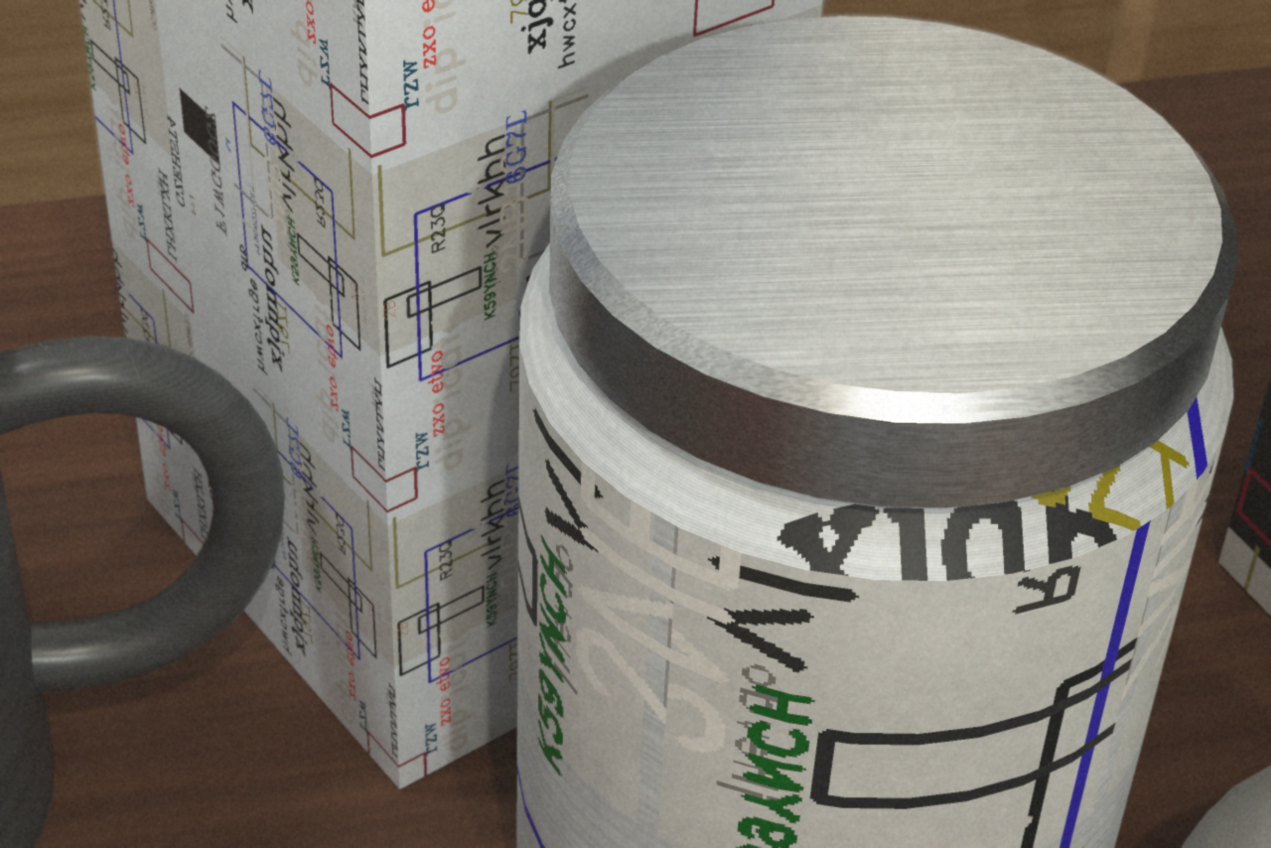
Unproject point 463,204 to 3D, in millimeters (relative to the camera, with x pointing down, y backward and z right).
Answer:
(-26, -280, -21)

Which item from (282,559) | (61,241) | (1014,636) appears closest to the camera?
(1014,636)

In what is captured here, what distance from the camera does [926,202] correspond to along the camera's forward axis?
246mm

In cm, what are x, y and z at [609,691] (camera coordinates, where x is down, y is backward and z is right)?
(3.0, -26.0, -0.3)

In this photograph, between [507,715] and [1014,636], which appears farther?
[507,715]

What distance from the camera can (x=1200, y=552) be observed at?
0.384 metres

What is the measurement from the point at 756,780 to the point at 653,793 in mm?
15

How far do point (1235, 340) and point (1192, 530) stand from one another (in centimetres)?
18.3

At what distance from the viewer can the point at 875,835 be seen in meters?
0.257

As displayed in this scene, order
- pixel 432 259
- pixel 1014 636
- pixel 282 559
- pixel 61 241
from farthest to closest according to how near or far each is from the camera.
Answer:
pixel 61 241
pixel 282 559
pixel 432 259
pixel 1014 636

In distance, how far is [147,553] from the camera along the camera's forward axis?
37.5cm

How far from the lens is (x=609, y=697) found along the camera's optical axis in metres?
0.260

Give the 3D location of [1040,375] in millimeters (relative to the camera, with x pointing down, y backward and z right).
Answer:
(-5, -225, 39)

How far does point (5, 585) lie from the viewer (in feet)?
1.002

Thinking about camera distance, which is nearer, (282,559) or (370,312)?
(370,312)

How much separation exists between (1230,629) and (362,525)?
14.6 cm

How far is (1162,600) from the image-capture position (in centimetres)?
25.5

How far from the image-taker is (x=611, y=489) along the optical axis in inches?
9.48

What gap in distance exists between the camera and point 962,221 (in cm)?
24.4

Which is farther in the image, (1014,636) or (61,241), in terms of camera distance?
(61,241)

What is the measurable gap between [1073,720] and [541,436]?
0.217 ft

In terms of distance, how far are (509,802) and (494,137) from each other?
10.8 centimetres

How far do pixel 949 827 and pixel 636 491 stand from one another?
0.055m
